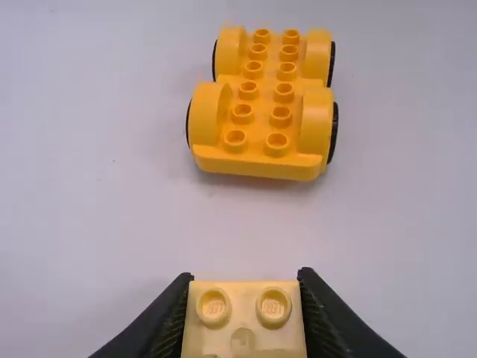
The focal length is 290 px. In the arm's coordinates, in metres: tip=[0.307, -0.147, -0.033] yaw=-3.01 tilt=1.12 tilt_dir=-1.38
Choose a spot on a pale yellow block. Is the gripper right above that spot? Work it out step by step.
Pale yellow block: at (243, 339)
Spot straight below the gripper: (246, 287)
Gap right in the image ~ 0.001 m
Gap up in the image ~ -0.017 m
Image right, in the arm's axes = (cos(yaw), sin(yaw)) = (cos(-3.01), sin(-3.01)) = (-0.991, -0.131)
Image up, in the arm's axes = (-sin(yaw), cos(yaw)) = (0.131, -0.991)
Move = gap right * image right + gap up * image up = 0.001 * (-0.991, -0.131) + (-0.017) * (0.131, -0.991) = (-0.003, 0.017) m
New position = tip + move = (0.307, -0.147) + (-0.003, 0.017) = (0.304, -0.130) m
Length of the move = sqrt((-0.003)**2 + 0.017**2) = 0.017 m
Lined up (within 0.02 m)? 0.017 < 0.02, so yes
